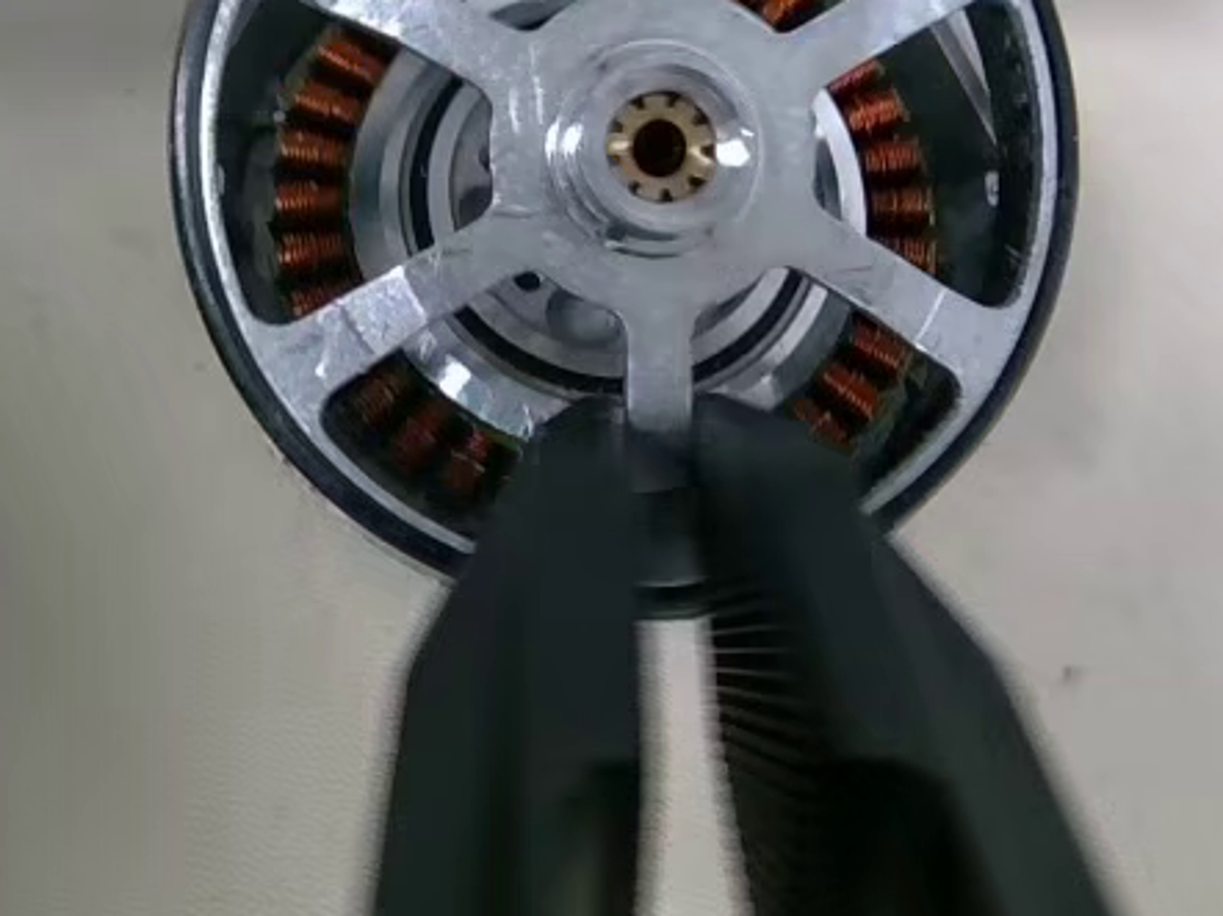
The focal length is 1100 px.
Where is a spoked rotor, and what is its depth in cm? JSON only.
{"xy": [560, 89], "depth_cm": 8.9}
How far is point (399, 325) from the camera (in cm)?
9.3
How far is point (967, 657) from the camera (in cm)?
6.8
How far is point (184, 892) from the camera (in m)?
0.124
